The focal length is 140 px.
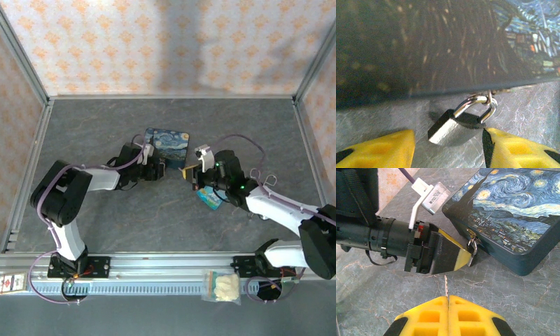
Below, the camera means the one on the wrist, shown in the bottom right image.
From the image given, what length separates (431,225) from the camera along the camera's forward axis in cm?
24.1

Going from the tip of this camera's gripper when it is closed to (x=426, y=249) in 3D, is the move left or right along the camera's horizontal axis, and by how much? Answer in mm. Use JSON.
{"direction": "left", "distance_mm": 32}

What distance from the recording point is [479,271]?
0.784ft

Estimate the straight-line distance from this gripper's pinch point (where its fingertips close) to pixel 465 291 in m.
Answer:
0.15

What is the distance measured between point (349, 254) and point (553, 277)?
0.61 meters

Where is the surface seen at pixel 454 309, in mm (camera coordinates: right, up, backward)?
(3, -31, -71)

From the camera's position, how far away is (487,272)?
232 mm

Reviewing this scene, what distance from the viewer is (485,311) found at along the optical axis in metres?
0.07

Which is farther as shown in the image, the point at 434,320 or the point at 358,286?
the point at 358,286

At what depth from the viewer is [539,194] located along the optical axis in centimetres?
17.2

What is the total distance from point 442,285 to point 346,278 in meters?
0.36

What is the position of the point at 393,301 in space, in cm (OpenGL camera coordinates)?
(-12.1, -11.0, -29.4)

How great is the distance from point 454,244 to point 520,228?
3.32 inches

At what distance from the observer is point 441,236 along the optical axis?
0.607 ft

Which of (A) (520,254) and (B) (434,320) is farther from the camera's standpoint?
(A) (520,254)

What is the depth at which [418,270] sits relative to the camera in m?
0.20

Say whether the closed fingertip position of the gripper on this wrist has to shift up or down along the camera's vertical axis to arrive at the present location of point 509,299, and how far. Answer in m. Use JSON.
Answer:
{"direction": "down", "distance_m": 0.035}

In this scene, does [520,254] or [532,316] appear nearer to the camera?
[520,254]

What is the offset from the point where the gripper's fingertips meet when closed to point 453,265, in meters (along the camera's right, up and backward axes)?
(0.005, 0.014, -0.107)

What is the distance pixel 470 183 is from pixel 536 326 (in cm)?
24.3

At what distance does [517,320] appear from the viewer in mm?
180

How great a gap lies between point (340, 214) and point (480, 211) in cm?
18.3

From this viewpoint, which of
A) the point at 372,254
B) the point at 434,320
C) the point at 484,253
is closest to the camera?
the point at 434,320

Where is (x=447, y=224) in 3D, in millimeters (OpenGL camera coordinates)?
(-4, 66, -339)

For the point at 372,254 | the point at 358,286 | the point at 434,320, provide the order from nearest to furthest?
the point at 434,320 → the point at 358,286 → the point at 372,254

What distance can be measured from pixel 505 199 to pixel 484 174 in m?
0.08

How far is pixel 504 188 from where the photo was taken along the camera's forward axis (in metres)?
0.20
